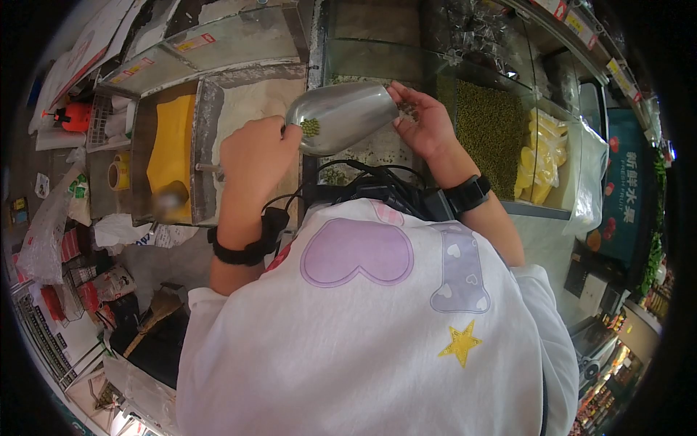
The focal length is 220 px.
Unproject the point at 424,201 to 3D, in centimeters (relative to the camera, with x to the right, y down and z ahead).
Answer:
(10.6, -2.2, 26.3)

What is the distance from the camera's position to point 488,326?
0.124 metres

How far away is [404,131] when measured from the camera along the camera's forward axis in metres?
0.297

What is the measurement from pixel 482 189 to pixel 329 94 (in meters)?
0.232

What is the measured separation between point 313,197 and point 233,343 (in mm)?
345

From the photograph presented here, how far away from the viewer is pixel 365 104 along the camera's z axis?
0.275 m

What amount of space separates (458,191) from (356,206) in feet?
0.455

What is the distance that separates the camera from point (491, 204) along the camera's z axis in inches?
9.36

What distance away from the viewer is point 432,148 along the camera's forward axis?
267 millimetres

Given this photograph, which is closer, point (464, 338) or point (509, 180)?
point (464, 338)

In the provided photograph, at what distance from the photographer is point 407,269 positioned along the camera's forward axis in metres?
0.153

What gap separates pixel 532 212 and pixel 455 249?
85.1 cm

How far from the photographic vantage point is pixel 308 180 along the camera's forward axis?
439 mm

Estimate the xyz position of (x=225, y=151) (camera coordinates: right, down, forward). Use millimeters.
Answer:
(-126, -75, 215)

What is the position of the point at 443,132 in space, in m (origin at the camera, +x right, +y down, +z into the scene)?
(0.138, -0.115, 0.257)

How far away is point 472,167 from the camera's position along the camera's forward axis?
0.828 feet

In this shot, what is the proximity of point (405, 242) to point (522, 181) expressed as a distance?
645 millimetres

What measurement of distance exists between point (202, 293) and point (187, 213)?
37.0 cm

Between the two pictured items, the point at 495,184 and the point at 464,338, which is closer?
the point at 464,338

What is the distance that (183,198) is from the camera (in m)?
0.514
